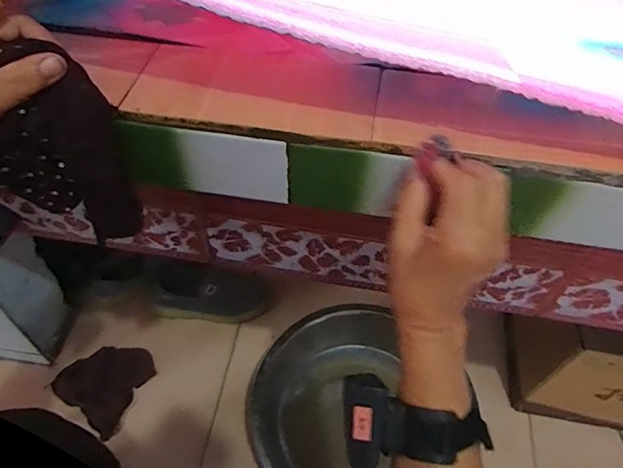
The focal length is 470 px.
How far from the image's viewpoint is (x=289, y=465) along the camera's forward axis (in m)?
0.76

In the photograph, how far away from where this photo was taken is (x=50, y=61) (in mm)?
320

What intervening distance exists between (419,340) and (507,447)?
63.8cm

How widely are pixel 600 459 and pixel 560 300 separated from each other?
568 mm

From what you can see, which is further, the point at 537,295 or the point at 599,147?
the point at 537,295

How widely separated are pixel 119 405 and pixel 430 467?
29.52 inches

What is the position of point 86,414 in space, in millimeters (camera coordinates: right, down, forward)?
(-423, 338, 875)

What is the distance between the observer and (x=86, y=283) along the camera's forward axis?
39.50 inches

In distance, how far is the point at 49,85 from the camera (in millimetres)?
327

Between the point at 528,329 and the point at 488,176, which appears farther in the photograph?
the point at 528,329

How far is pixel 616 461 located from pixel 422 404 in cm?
78.8

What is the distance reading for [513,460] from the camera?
81.7cm

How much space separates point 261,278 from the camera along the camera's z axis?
100.5cm

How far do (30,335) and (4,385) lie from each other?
0.469 ft

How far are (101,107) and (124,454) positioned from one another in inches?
28.61

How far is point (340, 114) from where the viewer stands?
357mm

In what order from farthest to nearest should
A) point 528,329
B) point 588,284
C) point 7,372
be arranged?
point 7,372 → point 528,329 → point 588,284

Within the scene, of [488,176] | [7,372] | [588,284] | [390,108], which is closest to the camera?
[488,176]

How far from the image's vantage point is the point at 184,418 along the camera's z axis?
896 millimetres

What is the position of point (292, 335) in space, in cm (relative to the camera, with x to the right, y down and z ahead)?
(-3.6, 19.2, 87.7)

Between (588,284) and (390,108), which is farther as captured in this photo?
(588,284)

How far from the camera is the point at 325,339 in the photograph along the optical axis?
0.89 meters

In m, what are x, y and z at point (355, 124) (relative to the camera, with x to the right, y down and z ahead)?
(0.034, -0.083, 0.353)
